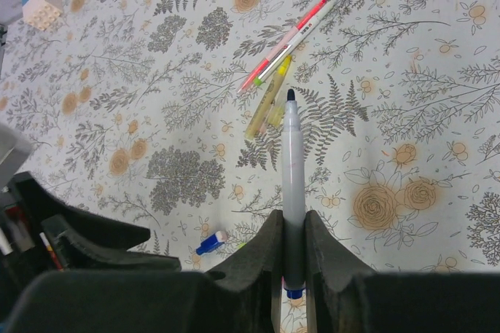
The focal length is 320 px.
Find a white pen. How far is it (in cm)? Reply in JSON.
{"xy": [294, 187], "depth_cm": 12.7}
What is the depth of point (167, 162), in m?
0.41
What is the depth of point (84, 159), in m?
0.48
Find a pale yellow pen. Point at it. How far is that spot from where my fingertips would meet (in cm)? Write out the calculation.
Where the fingertips would meet: at (294, 217), depth ≈ 14.9 cm
Pale yellow pen: at (268, 98), depth ≈ 35.2 cm
Forward = object depth − fingertip depth = 35.2 − 14.9 = 20.3 cm
Right of the fingertips ≈ -3.0 cm
Down from the fingertips ≈ -10.7 cm
Total distance = √(forward² + right² + down²) = √(20.3² + (-3.0)² + (-10.7)²) = 23.1 cm
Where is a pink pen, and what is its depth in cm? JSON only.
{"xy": [257, 71], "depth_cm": 37.0}
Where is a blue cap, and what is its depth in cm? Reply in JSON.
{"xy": [294, 294], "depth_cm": 12.6}
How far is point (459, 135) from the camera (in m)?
0.28
